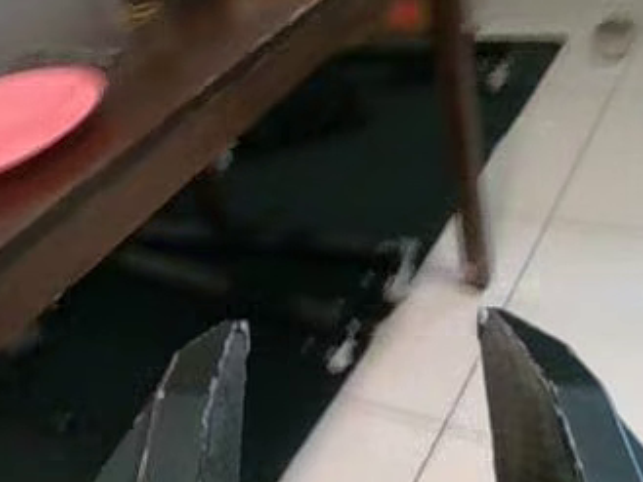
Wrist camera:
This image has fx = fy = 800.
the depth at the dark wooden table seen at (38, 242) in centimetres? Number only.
49.5
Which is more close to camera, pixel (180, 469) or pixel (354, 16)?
pixel (180, 469)
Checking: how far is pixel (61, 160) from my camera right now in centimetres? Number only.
55.5
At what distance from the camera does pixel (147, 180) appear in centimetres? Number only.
57.4
